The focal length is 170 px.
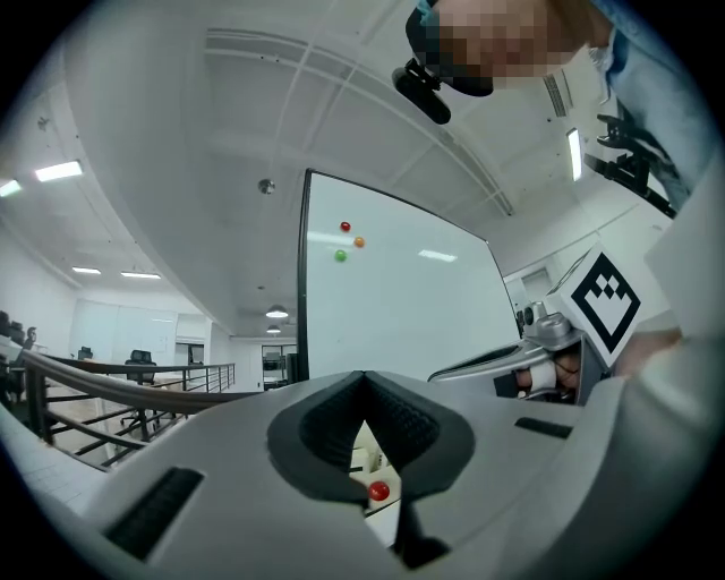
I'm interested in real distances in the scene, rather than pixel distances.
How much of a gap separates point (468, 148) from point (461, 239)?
2166mm

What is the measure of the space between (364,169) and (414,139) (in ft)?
2.656

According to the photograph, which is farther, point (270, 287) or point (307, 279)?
point (270, 287)

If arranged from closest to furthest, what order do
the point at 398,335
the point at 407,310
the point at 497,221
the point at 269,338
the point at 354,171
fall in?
the point at 398,335 → the point at 407,310 → the point at 354,171 → the point at 497,221 → the point at 269,338

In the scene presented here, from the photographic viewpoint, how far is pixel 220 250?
2815mm

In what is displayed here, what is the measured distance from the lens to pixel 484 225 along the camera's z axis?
3.536 m

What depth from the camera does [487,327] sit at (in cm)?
63.3

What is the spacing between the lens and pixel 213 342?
3522 mm

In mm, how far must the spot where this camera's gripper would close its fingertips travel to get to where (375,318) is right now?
288

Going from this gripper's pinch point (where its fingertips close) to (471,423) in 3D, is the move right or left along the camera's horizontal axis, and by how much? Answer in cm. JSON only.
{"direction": "right", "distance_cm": 2.7}

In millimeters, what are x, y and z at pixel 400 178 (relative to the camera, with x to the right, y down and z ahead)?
(574, -1766, 2379)

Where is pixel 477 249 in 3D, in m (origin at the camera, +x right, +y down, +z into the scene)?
(0.666, -0.239, 0.883)

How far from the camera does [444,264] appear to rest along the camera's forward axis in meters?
0.629

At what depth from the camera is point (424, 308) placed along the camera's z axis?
485 millimetres

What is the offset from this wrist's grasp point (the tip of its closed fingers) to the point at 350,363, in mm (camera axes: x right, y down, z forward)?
(-35, 94, 220)

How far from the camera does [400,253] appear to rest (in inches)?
20.74

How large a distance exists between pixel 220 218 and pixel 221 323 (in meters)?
3.118

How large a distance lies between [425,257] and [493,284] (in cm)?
56.3

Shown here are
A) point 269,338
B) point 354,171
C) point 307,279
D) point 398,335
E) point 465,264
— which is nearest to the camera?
point 307,279

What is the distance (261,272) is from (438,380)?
424.7 cm

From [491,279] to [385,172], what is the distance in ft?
7.443

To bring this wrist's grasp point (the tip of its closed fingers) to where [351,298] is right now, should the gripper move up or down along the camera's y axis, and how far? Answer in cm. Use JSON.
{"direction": "up", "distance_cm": 3.5}

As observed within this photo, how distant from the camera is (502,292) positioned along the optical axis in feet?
2.820

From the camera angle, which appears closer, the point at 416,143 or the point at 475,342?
the point at 475,342

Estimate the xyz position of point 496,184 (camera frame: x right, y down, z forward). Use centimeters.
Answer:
(238.4, -191.4, 231.5)

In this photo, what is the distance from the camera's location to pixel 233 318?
4.306 metres

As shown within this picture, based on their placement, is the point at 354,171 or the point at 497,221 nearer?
the point at 354,171
